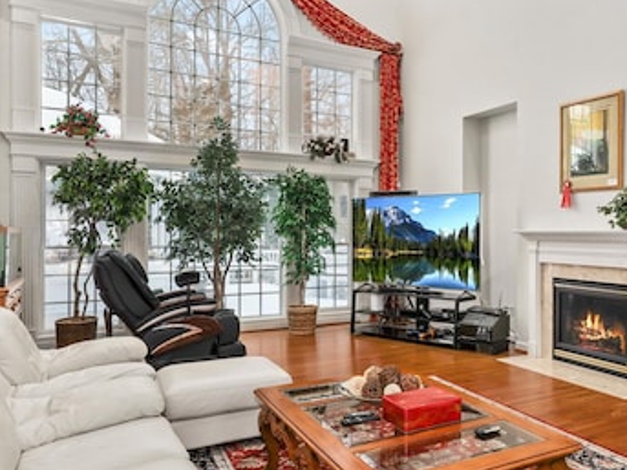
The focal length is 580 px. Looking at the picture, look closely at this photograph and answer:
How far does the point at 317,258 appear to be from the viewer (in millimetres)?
6806

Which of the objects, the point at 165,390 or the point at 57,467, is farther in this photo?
the point at 165,390

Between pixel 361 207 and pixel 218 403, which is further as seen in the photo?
pixel 361 207

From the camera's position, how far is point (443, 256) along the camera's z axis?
5950 mm

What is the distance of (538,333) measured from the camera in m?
5.35

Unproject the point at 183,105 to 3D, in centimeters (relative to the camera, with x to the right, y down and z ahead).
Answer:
(-146, -151, 693)

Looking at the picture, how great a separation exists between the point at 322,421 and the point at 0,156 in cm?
498

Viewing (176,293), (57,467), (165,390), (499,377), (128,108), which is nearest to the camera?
(57,467)

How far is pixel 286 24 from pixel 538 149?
3583 millimetres

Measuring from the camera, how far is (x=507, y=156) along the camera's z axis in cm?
615

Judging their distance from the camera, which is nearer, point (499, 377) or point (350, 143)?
point (499, 377)

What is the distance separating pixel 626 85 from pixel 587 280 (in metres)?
1.70

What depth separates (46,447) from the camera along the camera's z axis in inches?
101

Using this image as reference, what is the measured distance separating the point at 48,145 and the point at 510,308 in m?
4.99

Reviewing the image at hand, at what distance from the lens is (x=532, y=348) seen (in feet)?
17.7

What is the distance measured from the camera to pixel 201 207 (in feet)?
20.5

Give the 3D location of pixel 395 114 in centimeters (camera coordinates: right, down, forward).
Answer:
(111, -162, 764)

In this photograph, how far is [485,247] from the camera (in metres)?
6.50

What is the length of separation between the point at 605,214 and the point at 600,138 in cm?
67

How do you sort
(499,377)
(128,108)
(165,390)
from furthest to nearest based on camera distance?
(128,108) → (499,377) → (165,390)

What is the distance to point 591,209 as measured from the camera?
4808 mm

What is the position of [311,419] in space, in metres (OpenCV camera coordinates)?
(0.01, 0.77, 2.56)

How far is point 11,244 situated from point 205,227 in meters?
1.66
